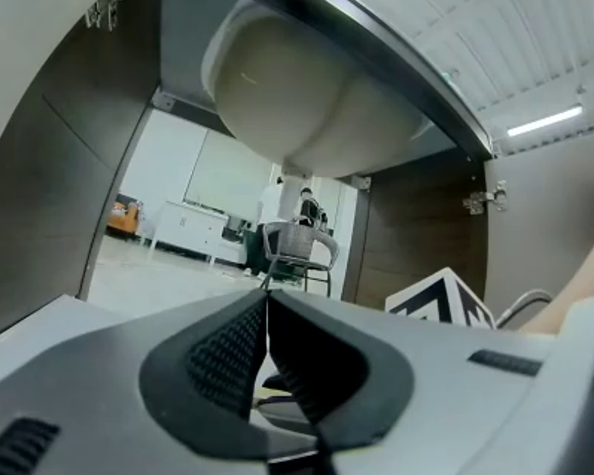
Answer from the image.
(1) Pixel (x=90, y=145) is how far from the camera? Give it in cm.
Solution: 22.8 cm
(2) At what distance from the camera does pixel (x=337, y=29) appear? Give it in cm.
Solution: 20.3 cm
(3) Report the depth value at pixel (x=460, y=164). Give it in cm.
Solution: 50.8 cm
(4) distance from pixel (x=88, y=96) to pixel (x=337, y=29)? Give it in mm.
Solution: 326 mm
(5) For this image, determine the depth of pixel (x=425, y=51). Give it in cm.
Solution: 183.7 cm
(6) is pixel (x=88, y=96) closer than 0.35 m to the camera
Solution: Yes
